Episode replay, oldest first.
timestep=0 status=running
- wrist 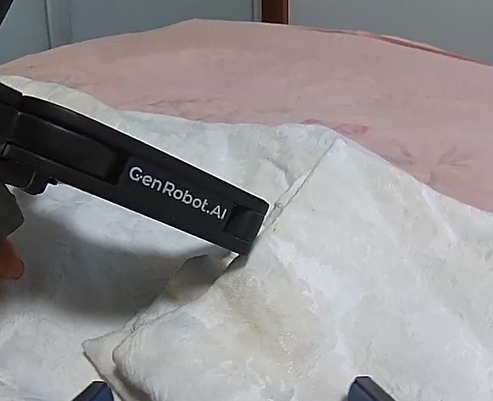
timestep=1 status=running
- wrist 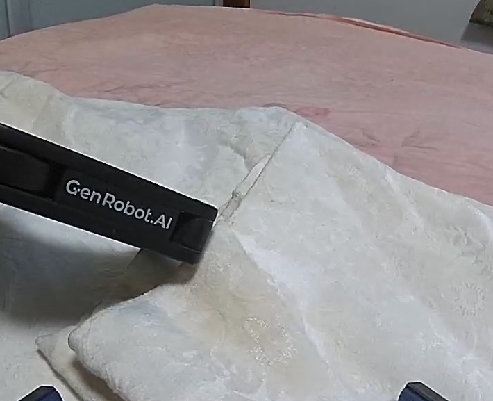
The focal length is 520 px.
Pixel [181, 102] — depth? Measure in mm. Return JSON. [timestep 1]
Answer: {"value_mm": 411}
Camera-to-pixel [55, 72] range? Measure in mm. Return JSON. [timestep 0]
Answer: {"value_mm": 530}
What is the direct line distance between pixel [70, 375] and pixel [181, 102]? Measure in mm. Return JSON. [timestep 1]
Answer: {"value_mm": 291}
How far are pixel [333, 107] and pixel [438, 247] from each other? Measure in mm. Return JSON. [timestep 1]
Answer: {"value_mm": 236}
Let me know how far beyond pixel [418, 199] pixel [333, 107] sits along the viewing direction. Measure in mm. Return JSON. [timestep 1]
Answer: {"value_mm": 197}
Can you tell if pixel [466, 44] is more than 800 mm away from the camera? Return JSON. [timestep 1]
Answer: {"value": true}
